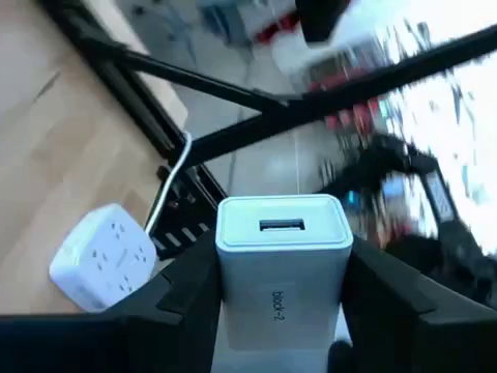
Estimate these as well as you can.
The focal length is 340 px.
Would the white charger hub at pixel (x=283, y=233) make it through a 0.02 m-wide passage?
no
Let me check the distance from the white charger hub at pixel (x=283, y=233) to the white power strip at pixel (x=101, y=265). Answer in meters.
0.327
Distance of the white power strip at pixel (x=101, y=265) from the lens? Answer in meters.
0.361
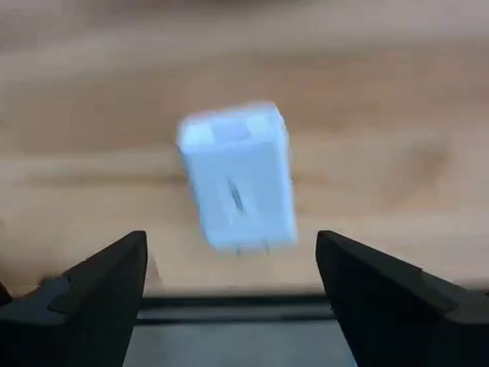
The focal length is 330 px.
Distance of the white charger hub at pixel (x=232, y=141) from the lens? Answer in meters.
0.108
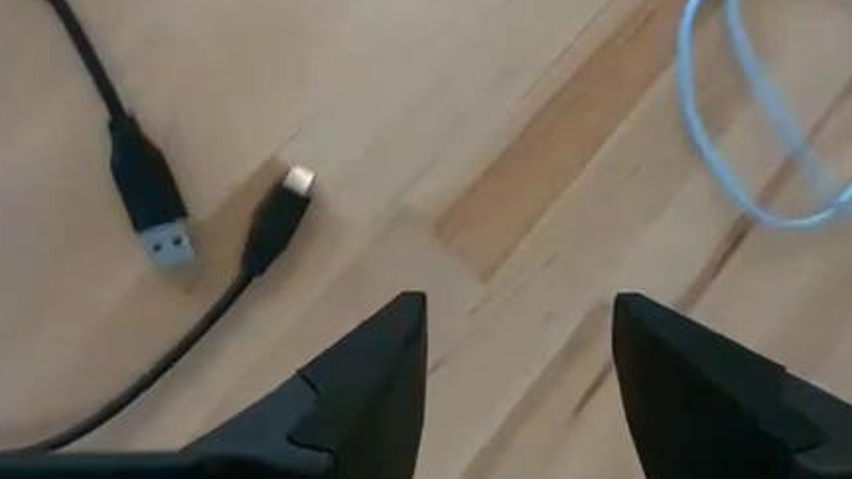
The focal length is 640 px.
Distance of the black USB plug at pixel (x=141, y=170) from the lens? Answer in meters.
0.181
